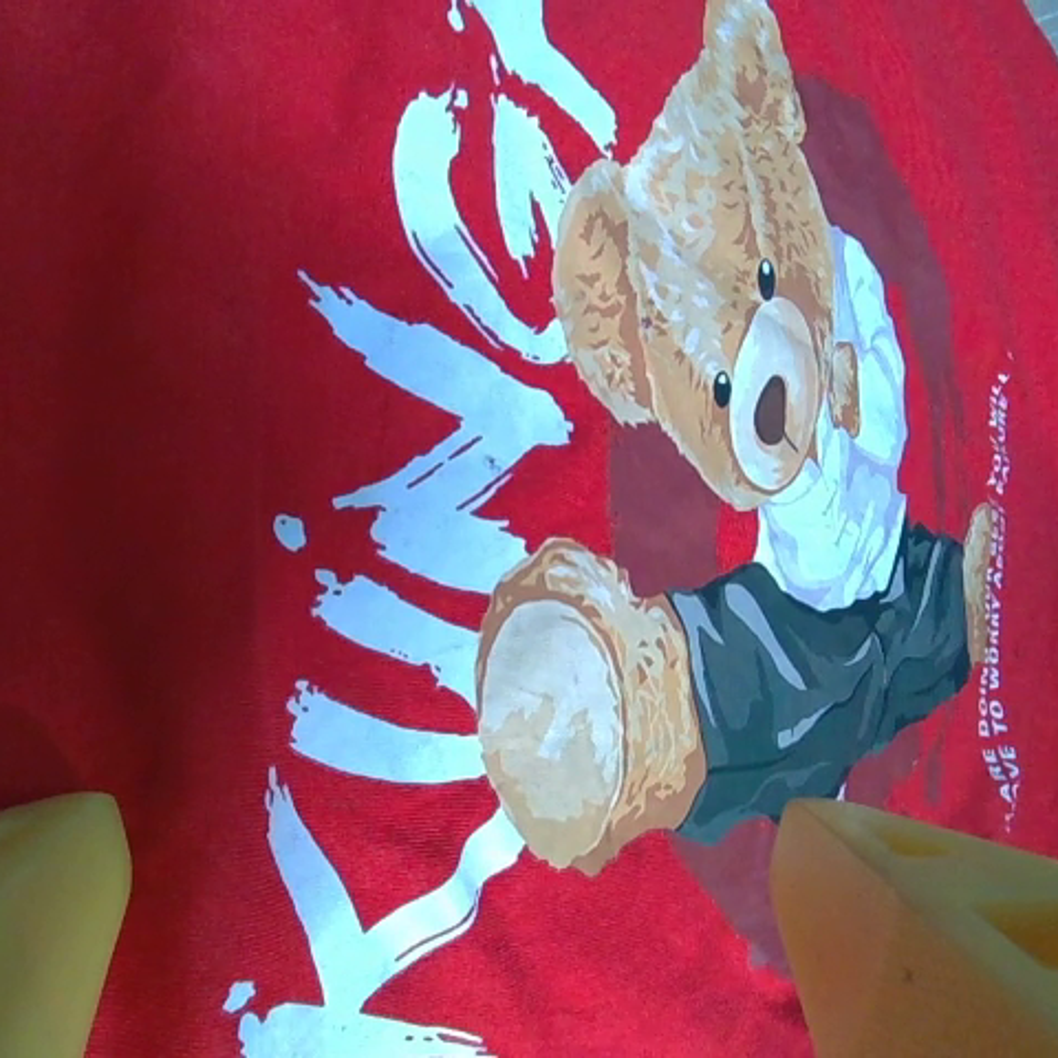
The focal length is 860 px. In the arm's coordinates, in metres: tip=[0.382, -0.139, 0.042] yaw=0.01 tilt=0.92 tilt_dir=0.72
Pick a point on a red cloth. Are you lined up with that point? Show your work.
Red cloth: at (40, 386)
Where the gripper would land if lowered straight down: (293, 796)
Error right in the image ~ -0.035 m
Error up in the image ~ 0.049 m
Image right, in the arm's axes = (cos(yaw), sin(yaw)) = (cos(0.01), sin(0.01)) = (1.000, 0.010)
Image up, in the arm's axes = (-sin(yaw), cos(yaw)) = (-0.010, 1.000)
Move = error right * image right + error up * image up = -0.035 * (1.000, 0.010) + 0.049 * (-0.010, 1.000) = (-0.035, 0.049) m
Goal = tip + move = (0.382, -0.139) + (-0.035, 0.049) = (0.347, -0.090) m
Length of the move = sqrt((-0.035)**2 + 0.049**2) = 0.060 m
Lined up (within 0.02 m)? 0.060 >= 0.02, so no
